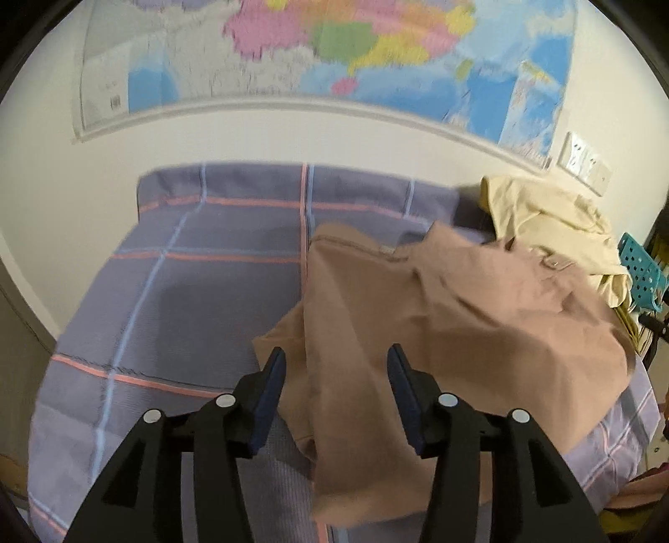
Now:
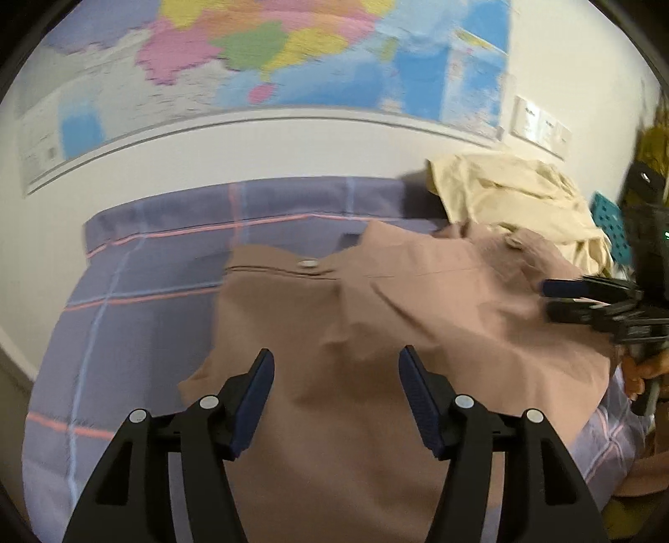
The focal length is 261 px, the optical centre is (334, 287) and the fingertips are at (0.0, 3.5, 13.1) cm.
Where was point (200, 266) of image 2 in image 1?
[265, 237]
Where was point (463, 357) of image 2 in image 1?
[509, 350]
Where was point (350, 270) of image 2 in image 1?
[422, 262]
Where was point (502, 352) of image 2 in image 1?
[539, 352]
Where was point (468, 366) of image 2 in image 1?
[512, 358]
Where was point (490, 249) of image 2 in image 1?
[534, 266]
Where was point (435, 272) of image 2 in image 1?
[490, 277]
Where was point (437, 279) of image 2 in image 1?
[491, 283]
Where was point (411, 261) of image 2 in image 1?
[471, 264]
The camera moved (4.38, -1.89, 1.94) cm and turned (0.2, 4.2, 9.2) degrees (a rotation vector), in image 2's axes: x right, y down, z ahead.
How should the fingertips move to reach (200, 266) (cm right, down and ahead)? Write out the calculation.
Match in image 1: (265, 237)
Lens distortion: too large to triangulate
Depth ≈ 25.7 cm
Right of the camera ≈ -14.7 cm
Down from the camera ≈ -2.3 cm
Offset = (right, down, depth) - fingertips = (-14.7, -2.3, 25.7) - (0.0, 3.5, 13.1) = (-14.7, -5.8, 12.6) cm
Would closing now pinch that exact spot? no
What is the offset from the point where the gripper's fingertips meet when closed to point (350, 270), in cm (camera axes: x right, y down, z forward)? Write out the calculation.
Match in image 1: (422, 262)
Lens distortion: too large to triangulate
Depth ≈ 19.8 cm
Right of the camera = (x - centre x) · depth / focal length = (350 - 334) · 19.8 / 261 = 1.2 cm
Down from the camera = (y - centre y) · depth / focal length = (270 - 287) · 19.8 / 261 = -1.3 cm
Offset = (right, down, depth) - fingertips = (1.2, -1.3, 19.8) - (0.0, 3.5, 13.1) = (1.2, -4.8, 6.7) cm
Would closing now pinch that exact spot? no
